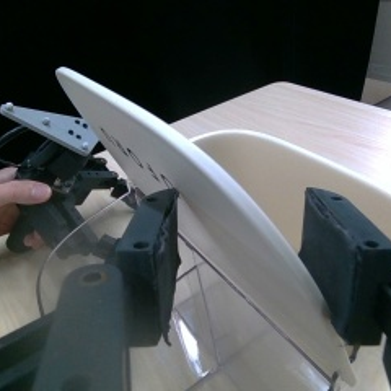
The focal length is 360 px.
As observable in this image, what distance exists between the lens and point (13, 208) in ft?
1.22

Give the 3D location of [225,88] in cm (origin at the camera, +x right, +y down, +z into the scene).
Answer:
(9.3, -32.6, 108.0)

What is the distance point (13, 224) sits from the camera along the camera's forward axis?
1.226ft

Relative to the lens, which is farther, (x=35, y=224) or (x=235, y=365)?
(x=35, y=224)

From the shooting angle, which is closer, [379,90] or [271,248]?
[271,248]

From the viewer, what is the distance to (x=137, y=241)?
7.5cm

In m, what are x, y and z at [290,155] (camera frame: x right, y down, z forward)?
(0.057, -0.024, 0.208)

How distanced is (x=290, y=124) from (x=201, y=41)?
1.787 feet

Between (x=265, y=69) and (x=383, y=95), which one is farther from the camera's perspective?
(x=383, y=95)

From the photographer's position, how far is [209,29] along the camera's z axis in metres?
0.96

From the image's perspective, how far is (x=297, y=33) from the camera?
1.13 m

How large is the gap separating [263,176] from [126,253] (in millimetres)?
173

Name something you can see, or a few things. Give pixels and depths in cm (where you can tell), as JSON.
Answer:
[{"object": "lid", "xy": [209, 196]}, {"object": "bin", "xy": [308, 178], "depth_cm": 20.1}]

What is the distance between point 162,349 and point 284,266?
0.704 feet

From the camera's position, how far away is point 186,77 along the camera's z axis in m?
0.99

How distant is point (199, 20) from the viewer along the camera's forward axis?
0.93 m

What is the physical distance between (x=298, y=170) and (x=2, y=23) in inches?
29.40

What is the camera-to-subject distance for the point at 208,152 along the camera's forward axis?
9.45 inches
